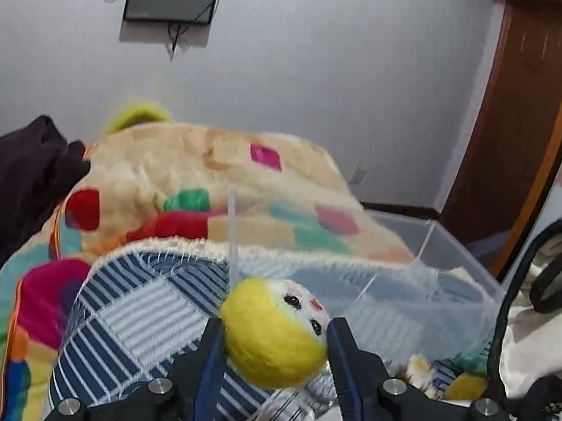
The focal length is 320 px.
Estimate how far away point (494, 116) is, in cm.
166.9
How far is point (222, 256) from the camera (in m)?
0.338
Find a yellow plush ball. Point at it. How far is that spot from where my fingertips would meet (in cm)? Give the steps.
Where the fingertips would meet: pixel (278, 330), depth ~ 13.1 cm
Yellow plush ball: pixel (277, 322), depth ~ 11.0 cm
Forward = object depth - fingertip depth = 11.0 - 13.1 = -2.1 cm
Right of the fingertips ~ 0.0 cm
Down from the fingertips ~ -0.8 cm
Total distance = sqrt(forward**2 + right**2 + down**2) = sqrt((-2.1)**2 + 0.0**2 + (-0.8)**2) = 2.2 cm
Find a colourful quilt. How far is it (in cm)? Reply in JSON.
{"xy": [157, 179], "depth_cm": 61.8}
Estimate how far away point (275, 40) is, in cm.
127.7
